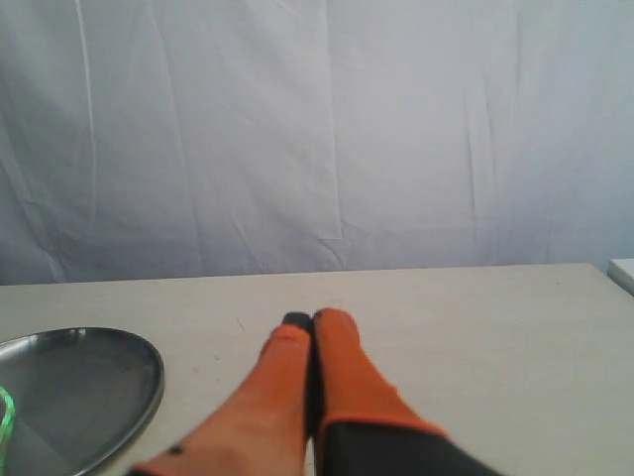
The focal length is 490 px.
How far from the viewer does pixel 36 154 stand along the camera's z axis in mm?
776

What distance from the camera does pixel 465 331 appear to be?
0.55 m

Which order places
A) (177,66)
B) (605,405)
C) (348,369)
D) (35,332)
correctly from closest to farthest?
(348,369) → (605,405) → (35,332) → (177,66)

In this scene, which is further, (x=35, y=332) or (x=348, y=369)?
(x=35, y=332)

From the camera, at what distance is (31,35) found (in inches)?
27.80

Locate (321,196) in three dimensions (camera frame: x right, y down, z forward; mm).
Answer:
(9, -32, 801)

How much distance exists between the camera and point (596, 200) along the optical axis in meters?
0.81

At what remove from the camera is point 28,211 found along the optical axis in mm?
817

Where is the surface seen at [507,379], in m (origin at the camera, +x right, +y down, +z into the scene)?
(0.182, 0.155, 0.467)

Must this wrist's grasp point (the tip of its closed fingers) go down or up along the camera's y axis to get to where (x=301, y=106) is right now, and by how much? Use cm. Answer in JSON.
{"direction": "up", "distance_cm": 19.8}

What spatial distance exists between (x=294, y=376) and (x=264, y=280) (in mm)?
624

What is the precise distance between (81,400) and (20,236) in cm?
48.4

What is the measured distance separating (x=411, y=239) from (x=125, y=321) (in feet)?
1.52

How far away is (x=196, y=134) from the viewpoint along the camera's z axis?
76.1 centimetres

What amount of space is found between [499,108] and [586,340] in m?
0.37

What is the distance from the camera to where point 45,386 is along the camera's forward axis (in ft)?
1.61

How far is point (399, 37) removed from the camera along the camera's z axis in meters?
0.70

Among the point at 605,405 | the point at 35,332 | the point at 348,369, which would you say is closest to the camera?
the point at 348,369

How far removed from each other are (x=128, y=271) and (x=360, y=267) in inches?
15.99

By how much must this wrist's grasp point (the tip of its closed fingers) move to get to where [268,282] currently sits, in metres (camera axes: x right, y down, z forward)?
(-0.066, 0.063, 0.577)

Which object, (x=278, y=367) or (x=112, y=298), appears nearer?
(x=278, y=367)

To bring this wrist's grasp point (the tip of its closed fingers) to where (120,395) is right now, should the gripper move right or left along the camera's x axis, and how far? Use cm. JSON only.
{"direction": "left", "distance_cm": 18.6}

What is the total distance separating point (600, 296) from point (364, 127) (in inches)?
15.47

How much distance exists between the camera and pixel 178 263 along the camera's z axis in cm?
85.1

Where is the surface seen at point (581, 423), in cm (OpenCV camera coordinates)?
(22.1, 17.2, 40.8)

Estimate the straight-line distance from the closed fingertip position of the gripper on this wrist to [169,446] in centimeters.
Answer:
34.9

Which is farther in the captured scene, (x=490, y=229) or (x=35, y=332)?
(x=490, y=229)
